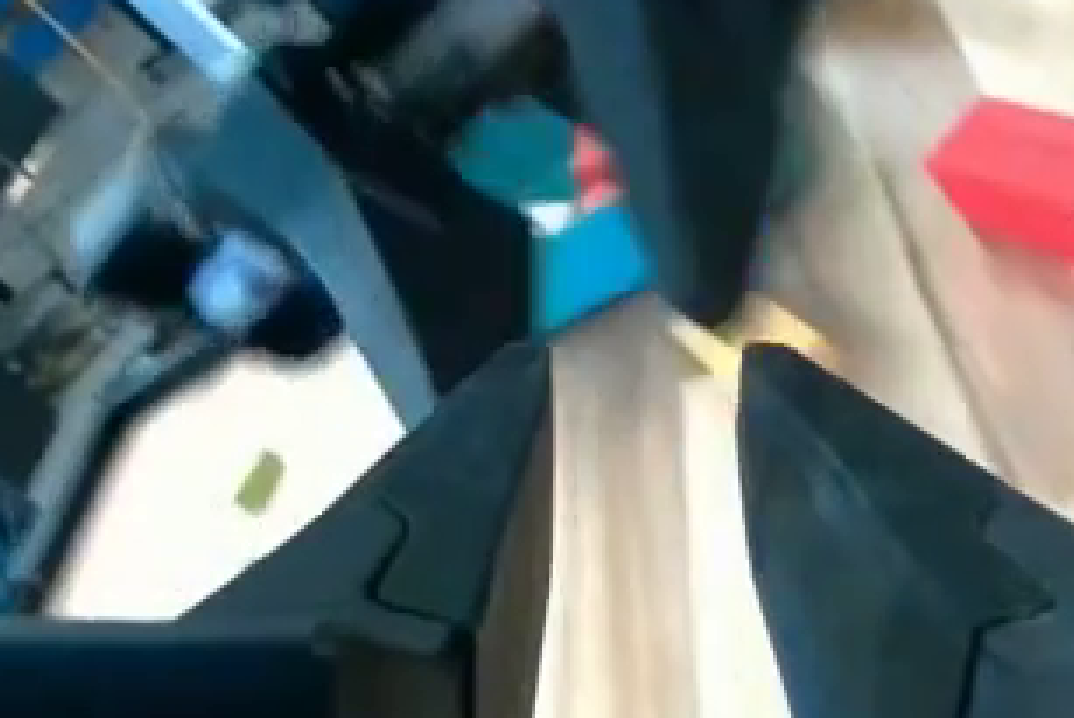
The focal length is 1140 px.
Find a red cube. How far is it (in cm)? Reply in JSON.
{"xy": [1054, 190], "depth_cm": 30.6}
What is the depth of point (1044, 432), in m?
0.289
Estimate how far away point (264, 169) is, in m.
0.169
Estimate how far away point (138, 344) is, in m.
0.746
